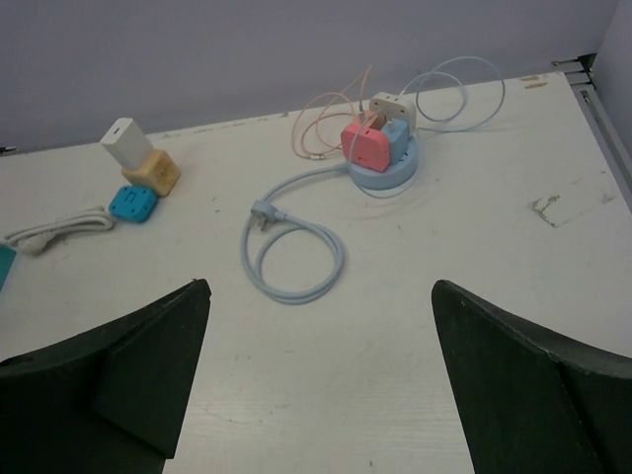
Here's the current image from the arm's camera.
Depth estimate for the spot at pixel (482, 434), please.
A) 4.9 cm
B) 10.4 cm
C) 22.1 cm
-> B
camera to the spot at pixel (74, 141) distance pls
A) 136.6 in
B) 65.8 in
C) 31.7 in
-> C
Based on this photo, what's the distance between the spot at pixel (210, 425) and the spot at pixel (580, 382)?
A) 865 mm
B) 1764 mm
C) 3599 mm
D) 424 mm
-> D
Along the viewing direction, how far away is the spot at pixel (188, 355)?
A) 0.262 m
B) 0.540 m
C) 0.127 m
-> C
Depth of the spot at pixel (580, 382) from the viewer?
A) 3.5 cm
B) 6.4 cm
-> B
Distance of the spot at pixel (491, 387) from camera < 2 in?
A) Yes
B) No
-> B
